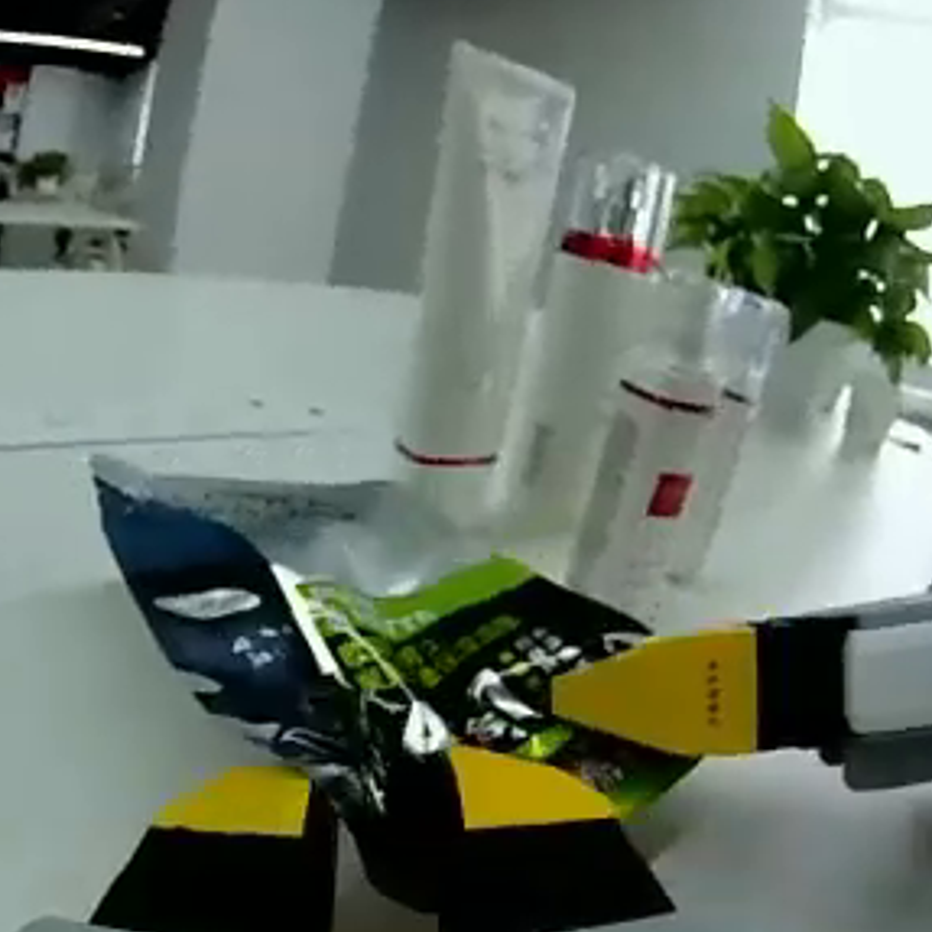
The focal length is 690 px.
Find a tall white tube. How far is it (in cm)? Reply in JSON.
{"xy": [504, 112], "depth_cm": 22.1}
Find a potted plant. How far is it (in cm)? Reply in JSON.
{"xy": [806, 232], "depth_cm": 63.5}
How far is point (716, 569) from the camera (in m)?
0.269
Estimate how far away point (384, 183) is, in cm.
337.1
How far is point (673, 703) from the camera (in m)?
0.120
